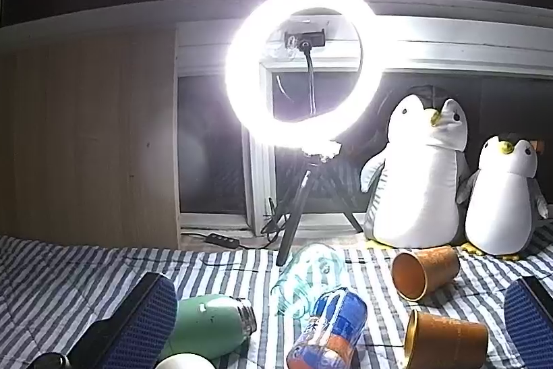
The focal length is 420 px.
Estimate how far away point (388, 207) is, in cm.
74.3
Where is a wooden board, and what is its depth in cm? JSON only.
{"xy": [68, 125], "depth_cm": 67.4}
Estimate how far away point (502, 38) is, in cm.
73.3
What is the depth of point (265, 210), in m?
0.815
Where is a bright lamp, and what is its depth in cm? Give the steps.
Pixel: (248, 98)
Edges: (244, 126), (366, 4)
Span in the image = sqrt((366 - 244)**2 + (126 - 4)**2) = 173 px
Actual span ~ 26.2 cm
Distance from the camera = focal length * actual span / span in the image = 420 * 26.2 / 173 = 63.6 cm
